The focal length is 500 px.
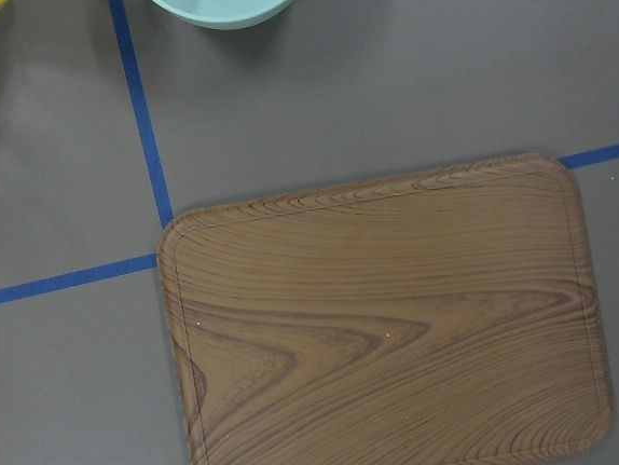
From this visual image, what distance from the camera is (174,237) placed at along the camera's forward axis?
344 millimetres

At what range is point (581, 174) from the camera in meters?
0.366

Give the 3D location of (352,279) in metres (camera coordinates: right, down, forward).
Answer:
(0.029, 0.033, 0.345)

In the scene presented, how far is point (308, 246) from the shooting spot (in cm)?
34.5

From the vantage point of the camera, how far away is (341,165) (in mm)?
360

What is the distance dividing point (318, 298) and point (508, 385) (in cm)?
14.4

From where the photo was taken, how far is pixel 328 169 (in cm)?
35.9

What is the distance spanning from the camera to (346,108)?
0.361 metres

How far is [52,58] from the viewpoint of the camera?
353mm

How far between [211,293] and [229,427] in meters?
0.092

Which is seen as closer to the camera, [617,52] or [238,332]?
[238,332]

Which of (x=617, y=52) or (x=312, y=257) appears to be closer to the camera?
(x=312, y=257)

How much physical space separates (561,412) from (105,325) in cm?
32.5

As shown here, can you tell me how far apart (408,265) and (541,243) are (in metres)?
0.094

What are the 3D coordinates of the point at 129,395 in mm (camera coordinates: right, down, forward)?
(-126, 114, 351)

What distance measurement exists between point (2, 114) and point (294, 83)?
210 mm

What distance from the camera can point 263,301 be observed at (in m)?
0.343

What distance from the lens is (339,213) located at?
346 mm

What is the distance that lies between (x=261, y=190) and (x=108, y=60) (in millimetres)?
144

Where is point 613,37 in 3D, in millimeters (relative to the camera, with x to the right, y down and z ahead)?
(222, -143, 368)
